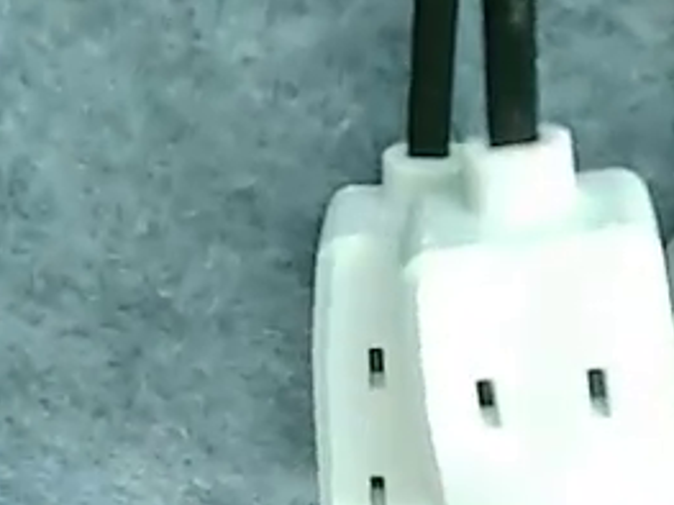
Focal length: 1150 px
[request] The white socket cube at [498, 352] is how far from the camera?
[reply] 0.129 metres
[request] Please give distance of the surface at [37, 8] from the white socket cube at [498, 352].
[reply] 0.078 metres
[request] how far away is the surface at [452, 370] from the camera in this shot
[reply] 0.131 metres
